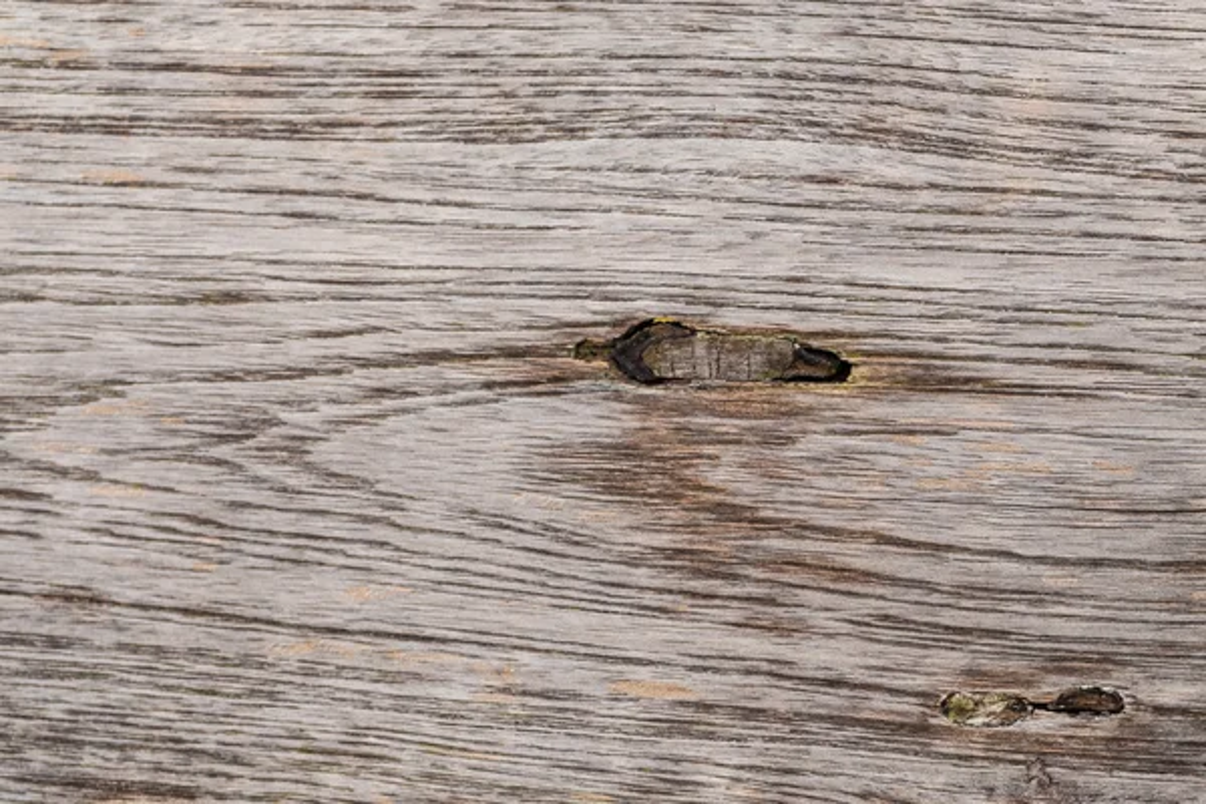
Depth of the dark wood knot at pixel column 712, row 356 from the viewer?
That's 213 mm.
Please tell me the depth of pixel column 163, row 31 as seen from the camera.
Depth: 216 mm.
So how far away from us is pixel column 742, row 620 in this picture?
217 mm, roughly.
